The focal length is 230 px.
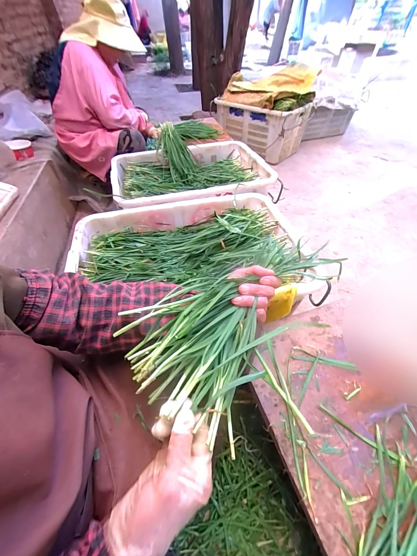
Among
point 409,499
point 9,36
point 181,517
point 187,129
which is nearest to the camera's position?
point 181,517

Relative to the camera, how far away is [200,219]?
2.900 feet

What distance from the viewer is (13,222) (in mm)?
837

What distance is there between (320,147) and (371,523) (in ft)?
7.723

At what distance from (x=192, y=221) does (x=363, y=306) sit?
2.630 ft

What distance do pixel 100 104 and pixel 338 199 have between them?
1391 millimetres

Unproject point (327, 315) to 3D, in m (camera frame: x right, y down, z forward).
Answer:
(0.323, 0.101, 0.621)

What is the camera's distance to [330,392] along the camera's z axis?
502 mm

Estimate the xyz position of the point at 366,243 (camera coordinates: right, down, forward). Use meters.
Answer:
(0.850, -0.188, 1.234)

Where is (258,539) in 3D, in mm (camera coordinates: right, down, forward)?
(117, 607, 530)

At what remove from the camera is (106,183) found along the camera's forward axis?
4.165 feet

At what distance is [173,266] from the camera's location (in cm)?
71.9

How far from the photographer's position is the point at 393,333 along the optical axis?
0.915 m

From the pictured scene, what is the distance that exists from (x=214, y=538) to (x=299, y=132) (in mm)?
2182

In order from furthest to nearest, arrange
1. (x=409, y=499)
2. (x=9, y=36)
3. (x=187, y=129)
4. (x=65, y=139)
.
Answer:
(x=9, y=36)
(x=187, y=129)
(x=65, y=139)
(x=409, y=499)

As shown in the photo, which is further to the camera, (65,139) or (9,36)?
(9,36)

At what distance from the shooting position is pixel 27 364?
0.791 feet

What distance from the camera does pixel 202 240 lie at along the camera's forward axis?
77.9cm

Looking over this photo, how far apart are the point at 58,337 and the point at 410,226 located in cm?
170.4

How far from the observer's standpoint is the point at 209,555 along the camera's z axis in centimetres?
50.8

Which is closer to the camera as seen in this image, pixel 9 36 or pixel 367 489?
pixel 367 489

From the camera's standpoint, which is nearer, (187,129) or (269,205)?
(269,205)

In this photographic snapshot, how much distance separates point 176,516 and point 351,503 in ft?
1.183
